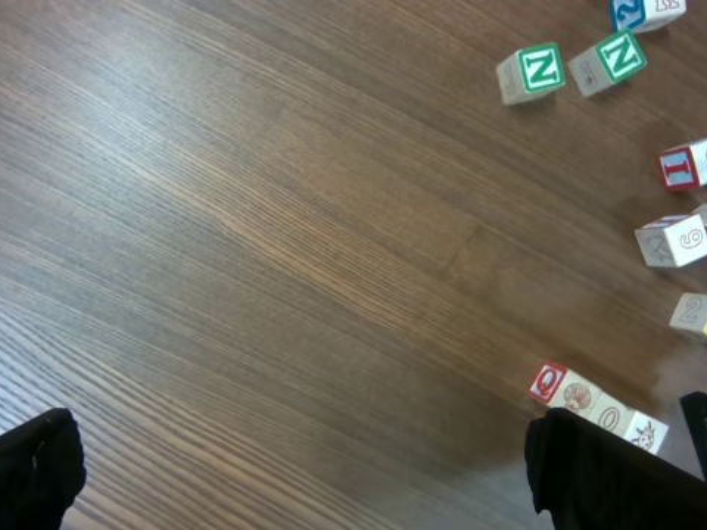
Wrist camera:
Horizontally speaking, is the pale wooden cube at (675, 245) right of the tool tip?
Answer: Yes.
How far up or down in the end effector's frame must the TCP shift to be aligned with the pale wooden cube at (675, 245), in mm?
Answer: 62 down
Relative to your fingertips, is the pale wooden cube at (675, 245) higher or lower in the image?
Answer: Higher.
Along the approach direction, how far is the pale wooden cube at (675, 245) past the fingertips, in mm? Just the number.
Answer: 236
